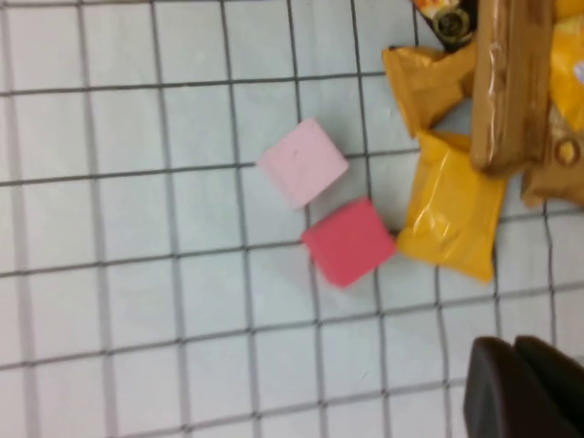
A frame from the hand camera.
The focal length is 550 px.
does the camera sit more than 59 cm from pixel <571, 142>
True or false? False
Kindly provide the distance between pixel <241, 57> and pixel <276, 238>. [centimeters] ~10.9 cm
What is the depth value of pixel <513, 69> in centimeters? ~30.2 cm
